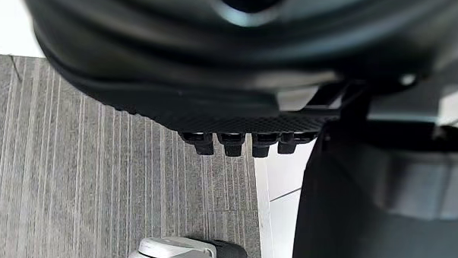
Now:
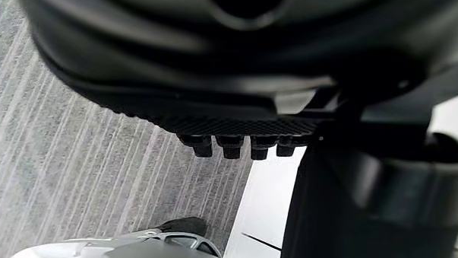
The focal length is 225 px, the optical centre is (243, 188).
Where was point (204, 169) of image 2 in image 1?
[214, 164]
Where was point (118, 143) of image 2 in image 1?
[134, 166]
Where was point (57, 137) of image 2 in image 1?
[78, 179]
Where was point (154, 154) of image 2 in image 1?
[168, 165]
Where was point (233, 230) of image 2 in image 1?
[259, 206]
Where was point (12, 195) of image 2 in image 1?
[56, 244]
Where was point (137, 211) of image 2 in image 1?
[173, 219]
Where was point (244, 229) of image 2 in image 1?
[271, 197]
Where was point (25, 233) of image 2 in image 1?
out of view
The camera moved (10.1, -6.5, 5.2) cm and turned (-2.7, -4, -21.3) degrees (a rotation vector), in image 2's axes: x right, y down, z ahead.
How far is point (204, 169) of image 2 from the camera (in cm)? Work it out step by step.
In image 1: (214, 164)
Lens distortion: small
Corrected for the turn = (214, 164) rotated by (2.7, 4, 21.3) degrees = (242, 148)
Shift in x = 242 − 204 = 38 px
Pixels from centre = 242 − 243 = -1 px
Depth = (focal length × move right − pixels from centre × move ahead) / shift = (225 × 10.1 − (-1) × 5.2) / 38 = (2272.5 − (-5.2)) / 38 = 2277.7 / 38 = 59.9 cm
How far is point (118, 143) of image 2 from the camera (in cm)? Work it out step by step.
In image 1: (134, 166)
Lens distortion: small
Corrected for the turn = (134, 166) rotated by (2.7, 4, 21.3) degrees = (168, 122)
Shift in x = 168 − 118 = 50 px
Pixels from centre = 168 − 243 = -75 px
Depth = (focal length × move right − pixels from centre × move ahead) / shift = (225 × 10.1 − (-75) × 5.2) / 50 = (2272.5 − (-390)) / 50 = 2662.5 / 50 = 53.2 cm
